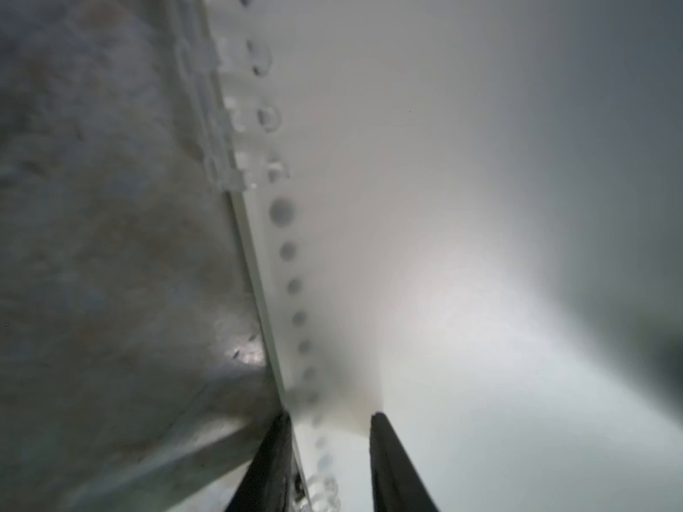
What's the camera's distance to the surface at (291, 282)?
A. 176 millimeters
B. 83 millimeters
B

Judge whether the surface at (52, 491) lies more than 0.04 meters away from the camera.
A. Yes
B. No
A

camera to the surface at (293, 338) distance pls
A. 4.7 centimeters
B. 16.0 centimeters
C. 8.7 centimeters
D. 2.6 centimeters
C

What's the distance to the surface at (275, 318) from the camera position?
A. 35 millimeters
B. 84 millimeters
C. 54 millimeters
B

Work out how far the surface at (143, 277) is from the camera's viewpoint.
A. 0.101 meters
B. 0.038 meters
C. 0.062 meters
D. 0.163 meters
C

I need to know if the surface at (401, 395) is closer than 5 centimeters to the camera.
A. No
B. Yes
A

